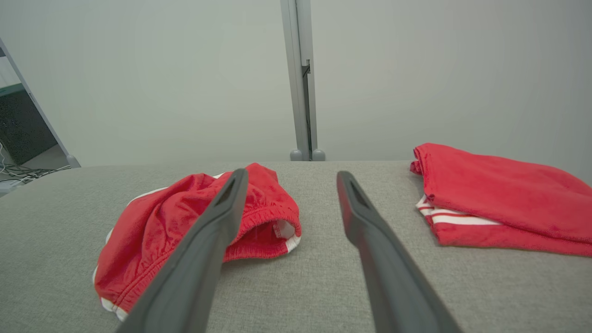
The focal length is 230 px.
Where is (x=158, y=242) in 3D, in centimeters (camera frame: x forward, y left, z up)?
(17.9, 10.9, -6.3)

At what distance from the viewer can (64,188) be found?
421 millimetres

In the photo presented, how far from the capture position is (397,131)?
61.9 cm

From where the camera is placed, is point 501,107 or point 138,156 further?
point 138,156

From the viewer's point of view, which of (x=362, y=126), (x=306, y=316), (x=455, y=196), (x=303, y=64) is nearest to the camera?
(x=306, y=316)

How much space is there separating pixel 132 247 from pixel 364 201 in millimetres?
187

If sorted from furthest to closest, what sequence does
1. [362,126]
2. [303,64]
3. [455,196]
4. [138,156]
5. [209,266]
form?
[138,156] > [362,126] > [303,64] > [455,196] > [209,266]

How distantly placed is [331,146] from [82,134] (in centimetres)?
93.6

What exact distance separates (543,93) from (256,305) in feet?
2.467

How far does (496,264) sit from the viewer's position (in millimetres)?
198

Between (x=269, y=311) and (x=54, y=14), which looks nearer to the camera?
(x=269, y=311)

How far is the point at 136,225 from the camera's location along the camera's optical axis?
0.588ft

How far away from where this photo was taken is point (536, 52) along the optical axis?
0.465m

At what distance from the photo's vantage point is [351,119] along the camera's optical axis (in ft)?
2.050

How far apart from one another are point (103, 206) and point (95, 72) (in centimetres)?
59.6

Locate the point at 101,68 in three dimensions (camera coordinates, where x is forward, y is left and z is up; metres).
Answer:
(0.675, 0.592, 0.295)

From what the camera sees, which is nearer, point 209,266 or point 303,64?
point 209,266

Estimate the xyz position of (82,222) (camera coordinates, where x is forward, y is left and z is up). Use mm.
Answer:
(309, 300, -83)

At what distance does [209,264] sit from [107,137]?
3.320ft

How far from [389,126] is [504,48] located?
0.292 meters

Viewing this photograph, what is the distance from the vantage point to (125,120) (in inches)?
30.07

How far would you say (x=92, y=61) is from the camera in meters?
0.669

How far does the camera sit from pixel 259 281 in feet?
0.677
